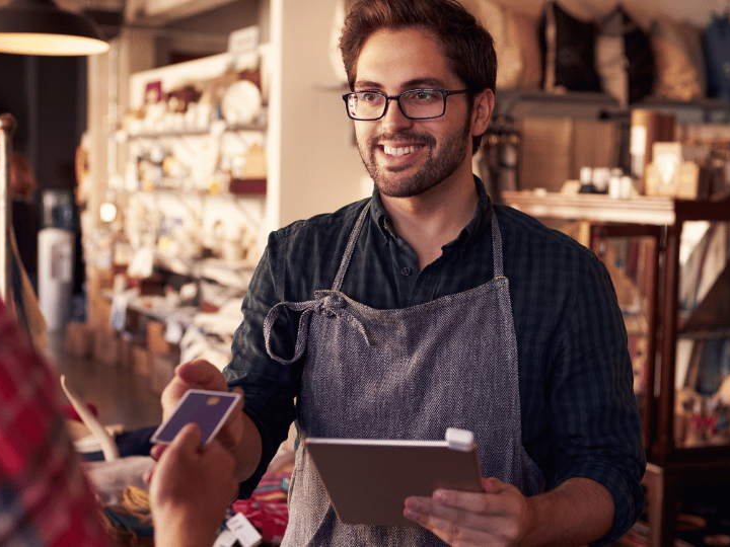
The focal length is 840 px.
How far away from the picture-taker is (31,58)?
390 inches

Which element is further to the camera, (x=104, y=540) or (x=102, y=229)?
(x=102, y=229)

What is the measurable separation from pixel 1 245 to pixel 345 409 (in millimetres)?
1644

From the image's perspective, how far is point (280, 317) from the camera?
5.67ft

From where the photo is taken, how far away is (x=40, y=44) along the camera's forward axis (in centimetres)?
417

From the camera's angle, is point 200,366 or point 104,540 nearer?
point 104,540

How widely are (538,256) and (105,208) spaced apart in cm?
595

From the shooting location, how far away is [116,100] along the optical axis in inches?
354

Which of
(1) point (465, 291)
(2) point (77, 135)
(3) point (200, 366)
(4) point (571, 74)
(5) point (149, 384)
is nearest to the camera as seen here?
(3) point (200, 366)

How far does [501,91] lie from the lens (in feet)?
16.7

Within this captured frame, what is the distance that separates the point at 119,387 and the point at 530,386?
5.73 m

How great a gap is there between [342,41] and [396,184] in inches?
14.8

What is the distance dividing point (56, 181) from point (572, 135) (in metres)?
7.03

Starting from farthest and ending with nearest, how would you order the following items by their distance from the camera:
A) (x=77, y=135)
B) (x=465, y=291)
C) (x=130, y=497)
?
1. (x=77, y=135)
2. (x=130, y=497)
3. (x=465, y=291)

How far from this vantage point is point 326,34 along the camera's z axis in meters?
5.21

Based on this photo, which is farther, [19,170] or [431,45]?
[19,170]

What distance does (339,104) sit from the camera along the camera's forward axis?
521cm

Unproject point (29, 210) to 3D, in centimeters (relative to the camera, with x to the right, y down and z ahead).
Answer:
(-255, -48, 632)

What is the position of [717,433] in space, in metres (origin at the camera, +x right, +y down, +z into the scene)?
(1.56, 0.71, 3.75)

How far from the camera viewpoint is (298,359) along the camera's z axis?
5.58 feet

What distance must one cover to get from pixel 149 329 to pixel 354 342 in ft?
18.3

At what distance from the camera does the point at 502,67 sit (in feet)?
16.2

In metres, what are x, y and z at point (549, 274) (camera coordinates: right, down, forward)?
(0.36, 0.00, 1.66)
